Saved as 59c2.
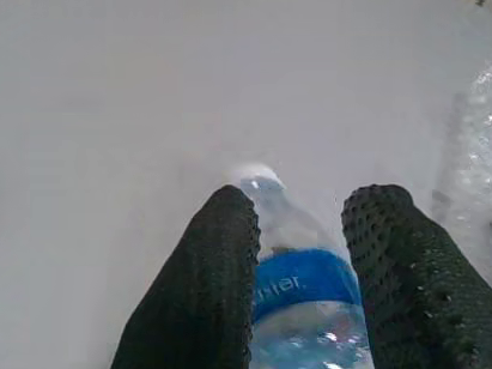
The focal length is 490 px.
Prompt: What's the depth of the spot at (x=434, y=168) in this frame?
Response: It's 308 millimetres away.

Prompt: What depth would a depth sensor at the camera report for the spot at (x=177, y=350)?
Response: That's 62 millimetres.

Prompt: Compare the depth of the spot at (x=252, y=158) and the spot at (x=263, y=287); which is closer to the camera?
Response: The spot at (x=263, y=287) is in front.

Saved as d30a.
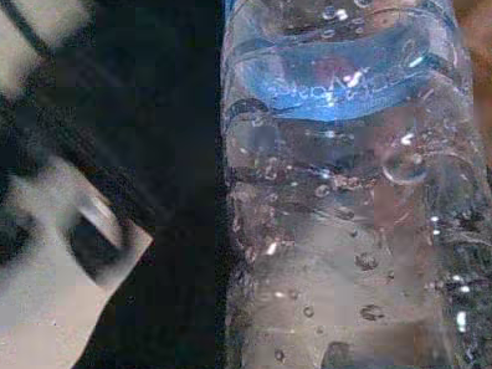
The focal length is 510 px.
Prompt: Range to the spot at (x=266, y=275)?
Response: The spot at (x=266, y=275) sits about 74 millimetres away.

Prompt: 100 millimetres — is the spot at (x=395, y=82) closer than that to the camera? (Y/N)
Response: Y

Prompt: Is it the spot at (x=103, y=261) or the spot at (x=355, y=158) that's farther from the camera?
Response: The spot at (x=103, y=261) is deeper.

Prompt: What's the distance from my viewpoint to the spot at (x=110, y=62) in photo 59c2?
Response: It's about 308 millimetres away.

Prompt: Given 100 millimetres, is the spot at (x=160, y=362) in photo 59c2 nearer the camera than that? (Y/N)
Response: Y

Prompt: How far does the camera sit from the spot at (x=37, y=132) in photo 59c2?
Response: I'd estimate 250 millimetres.

